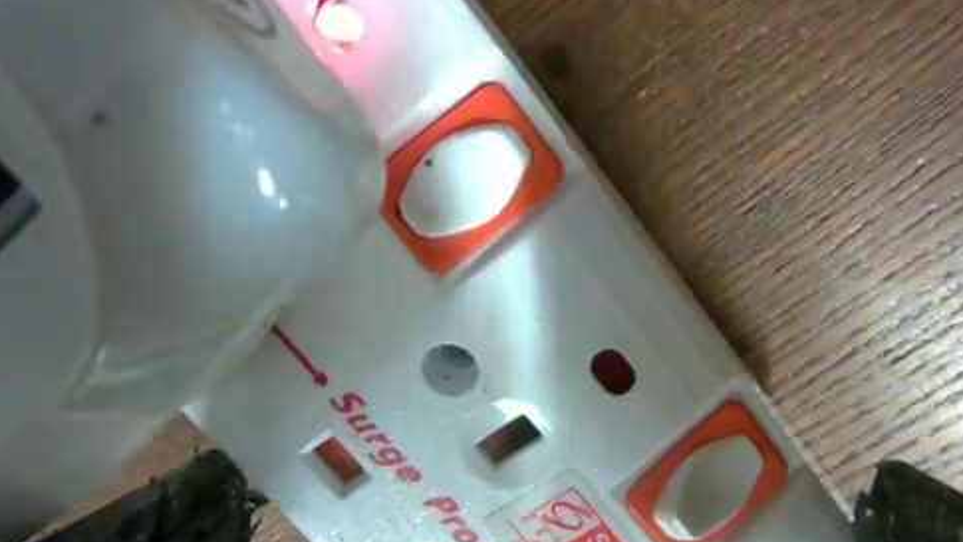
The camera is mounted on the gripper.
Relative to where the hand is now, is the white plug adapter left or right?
left

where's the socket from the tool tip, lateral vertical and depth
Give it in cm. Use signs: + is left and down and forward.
[+0.7, -1.8, -0.2]

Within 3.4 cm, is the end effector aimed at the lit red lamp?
No

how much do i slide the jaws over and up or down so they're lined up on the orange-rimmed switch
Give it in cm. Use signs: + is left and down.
[+1.2, -4.7]

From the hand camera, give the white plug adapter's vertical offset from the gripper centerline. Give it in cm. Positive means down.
-5.6

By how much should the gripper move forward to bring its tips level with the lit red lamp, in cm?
0.7

